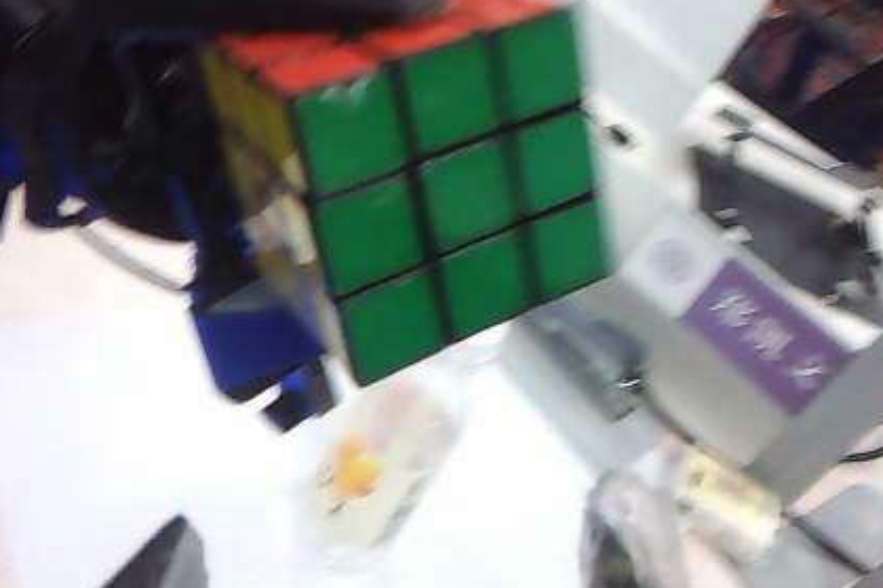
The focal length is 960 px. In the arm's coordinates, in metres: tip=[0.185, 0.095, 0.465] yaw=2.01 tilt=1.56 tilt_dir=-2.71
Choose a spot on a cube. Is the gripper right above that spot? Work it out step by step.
Cube: at (414, 169)
Going straight down, the gripper lands: below the picture
Offset right in the picture ≈ 0.000 m
Offset up in the picture ≈ 0.074 m
Picture right, in the arm's axes = (cos(yaw), sin(yaw)) = (cos(2.01), sin(2.01)) = (-0.425, 0.905)
Picture up, in the arm's axes = (-sin(yaw), cos(yaw)) = (-0.905, -0.425)
Move = offset right × picture right + offset up × picture up = 0.000 × (-0.425, 0.905) + 0.074 × (-0.905, -0.425) = (-0.067, -0.031) m
Target = tip + move = (0.185, 0.095) + (-0.067, -0.031) = (0.118, 0.064) m
Distance to move = √((-0.067)² + (-0.031)²) = 0.074 m
Lined up (within 0.02 m)? 0.074 ≥ 0.02, so no
